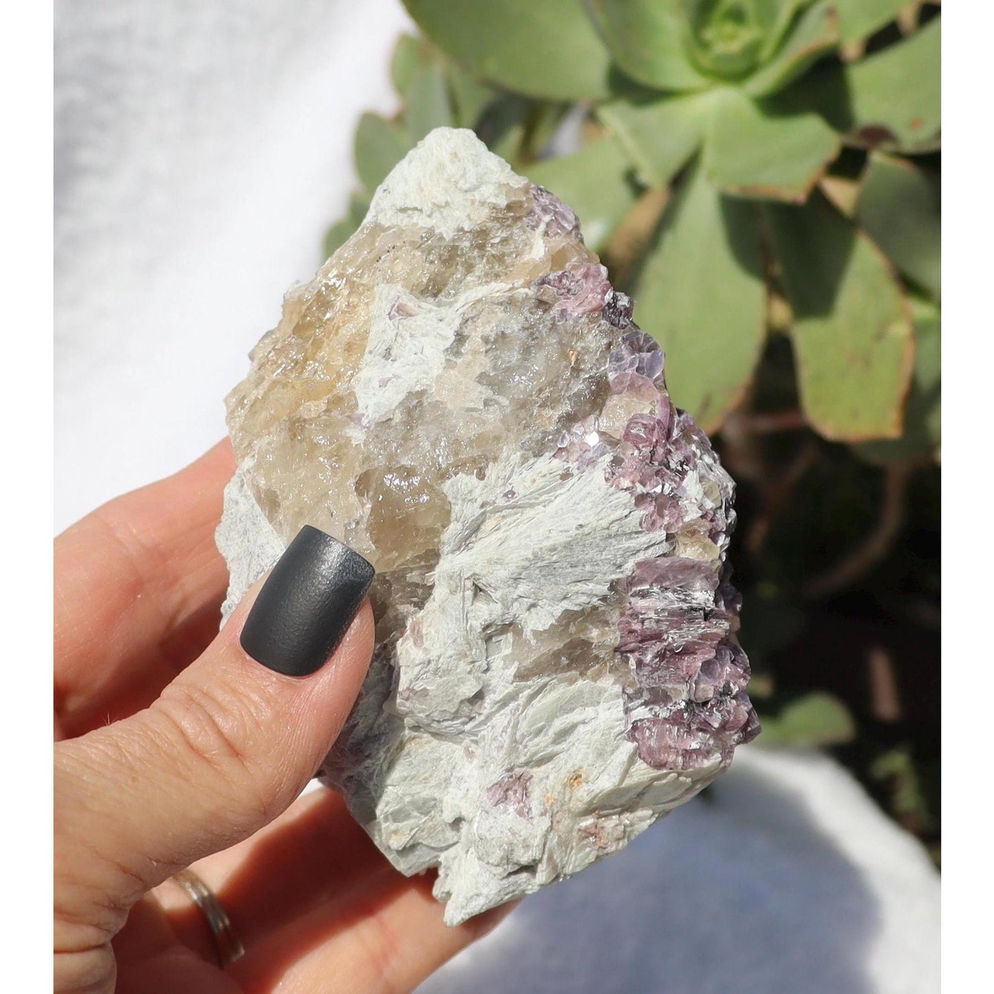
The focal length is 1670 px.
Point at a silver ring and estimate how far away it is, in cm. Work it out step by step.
Pixel: (212, 917)
Opposite edges: (185, 870), (236, 958)
Apparent size = √((236 - 185)² + (958 - 870)²) = 102 px
Real size ≈ 1.7 cm
Depth = focal length × real size / apparent size = 1670 × 1.7 / 102 = 27.8 cm
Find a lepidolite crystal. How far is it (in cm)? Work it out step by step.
Pixel: (498, 534)
Opposite edges: (408, 158), (582, 868)
Apparent size = √((582 - 408)² + (868 - 158)²) = 731 px
Real size ≈ 9.6 cm
Depth = focal length × real size / apparent size = 1670 × 9.6 / 731 = 21.9 cm
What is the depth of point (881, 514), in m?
0.346
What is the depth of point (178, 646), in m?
0.277
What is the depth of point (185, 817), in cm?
20.9
